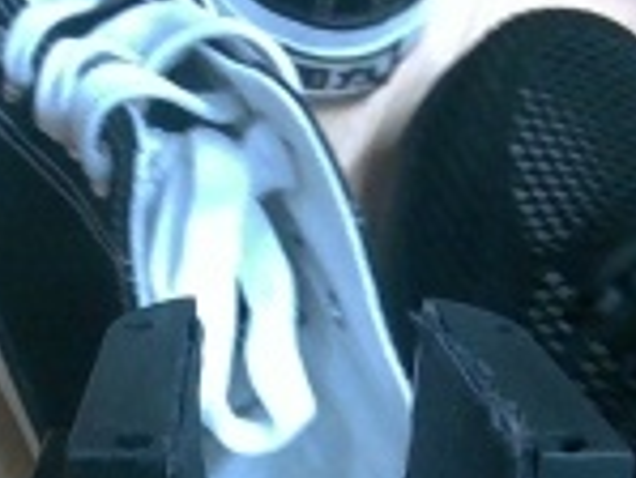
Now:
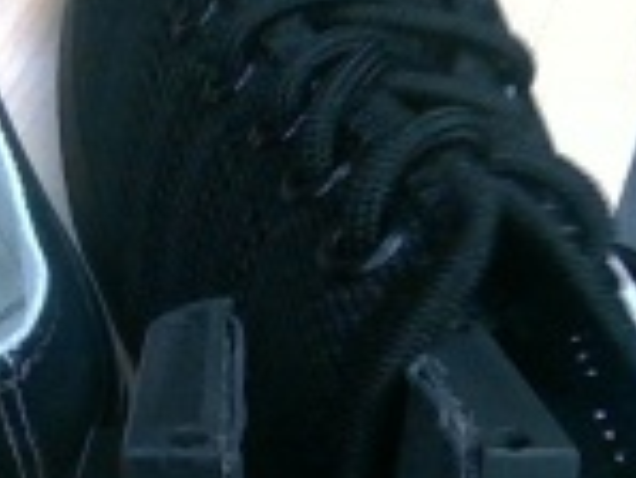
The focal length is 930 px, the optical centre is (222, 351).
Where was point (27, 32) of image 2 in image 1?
hidden
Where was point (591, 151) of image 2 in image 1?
out of view
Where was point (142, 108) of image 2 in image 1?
hidden
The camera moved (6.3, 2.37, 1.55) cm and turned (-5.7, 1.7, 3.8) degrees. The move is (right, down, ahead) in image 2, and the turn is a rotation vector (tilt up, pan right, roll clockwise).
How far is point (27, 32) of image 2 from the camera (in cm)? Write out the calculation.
Match in image 1: hidden, so can't triangulate
Depth by eye ≈ 22.8 cm
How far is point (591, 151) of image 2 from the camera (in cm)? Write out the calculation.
Match in image 1: out of view, so can't triangulate
Depth by eye ≈ 23.5 cm
